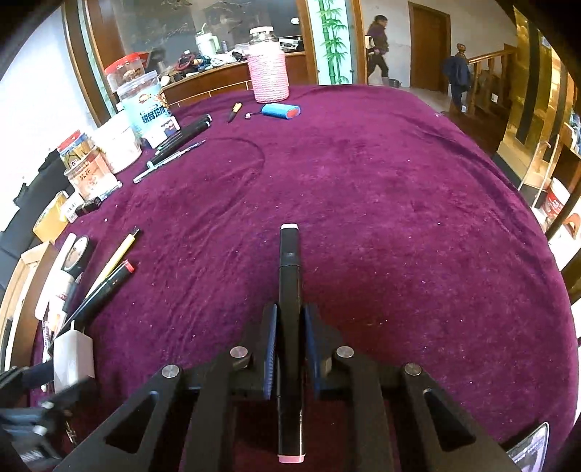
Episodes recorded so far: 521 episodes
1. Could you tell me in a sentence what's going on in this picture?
A dark gripper reaches over a table covered in a purple cloth, with a long black stick-like object between its fingers and pens, containers and other clutter around the table's edges.
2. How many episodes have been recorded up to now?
So far, 521 episodes have been recorded.
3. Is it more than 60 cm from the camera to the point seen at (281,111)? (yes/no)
no
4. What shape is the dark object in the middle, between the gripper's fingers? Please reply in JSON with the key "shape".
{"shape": "long, thin and straight"}
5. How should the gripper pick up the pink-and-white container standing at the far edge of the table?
Grip it gently around its sides and keep it upright as it's lifted.
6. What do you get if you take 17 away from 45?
It's 28.
